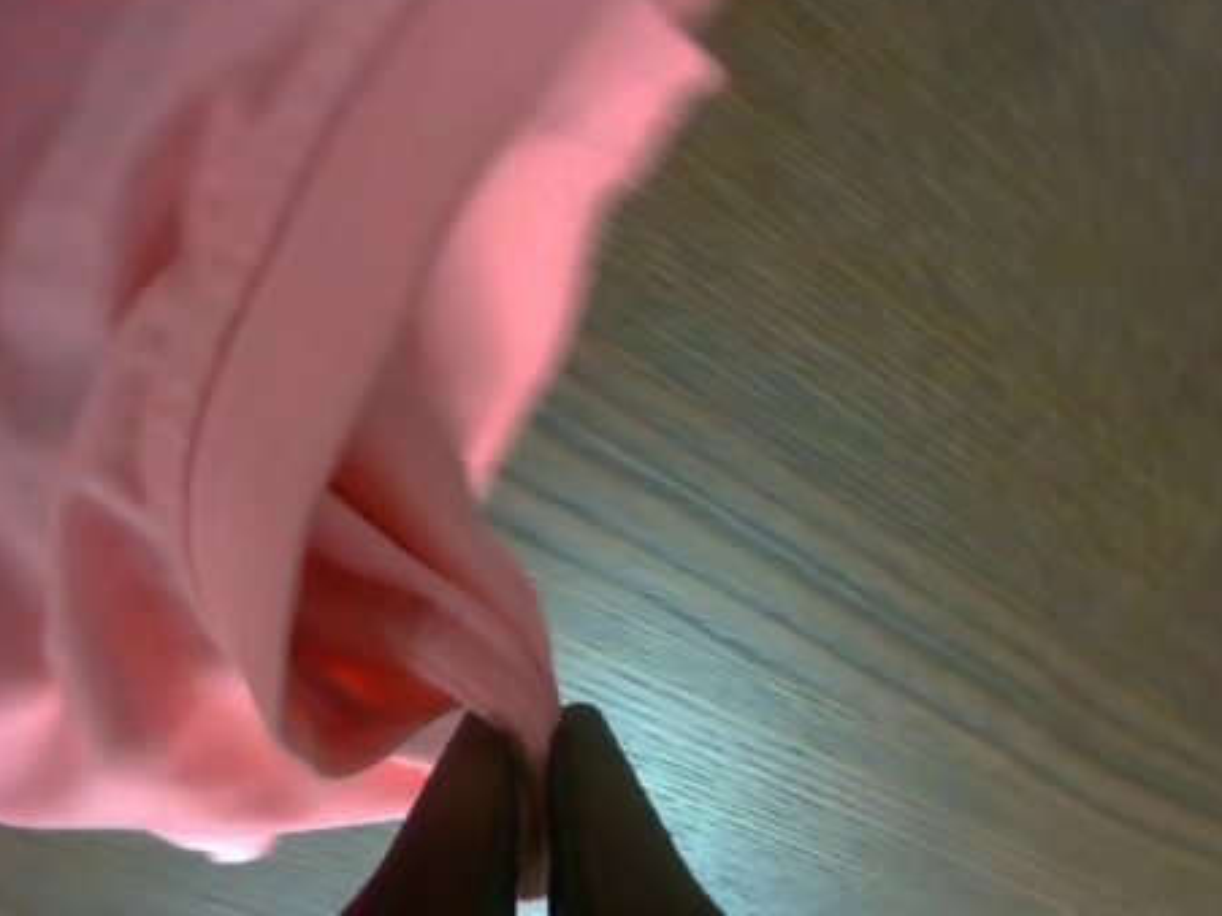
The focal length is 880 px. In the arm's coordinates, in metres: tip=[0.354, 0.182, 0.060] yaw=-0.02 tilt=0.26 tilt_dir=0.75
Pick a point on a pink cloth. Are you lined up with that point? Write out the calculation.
Pink cloth: at (136, 201)
Where the gripper would land: (465, 546)
Gap right in the image ≈ -0.049 m
Gap up in the image ≈ 0.056 m
Image right, in the arm's axes = (cos(yaw), sin(yaw)) = (cos(-0.02), sin(-0.02)) = (1.000, -0.020)
Image up, in the arm's axes = (-sin(yaw), cos(yaw)) = (0.020, 1.000)
Move = gap right × image right + gap up × image up = -0.049 × (1.000, -0.020) + 0.056 × (0.020, 1.000) = (-0.048, 0.057) m
New position = tip + move = (0.354, 0.182) + (-0.048, 0.057) = (0.306, 0.239) m
Distance to move = √((-0.048)² + 0.057²) = 0.075 m
Lined up (within 0.02 m)? 0.075 ≥ 0.02, so no
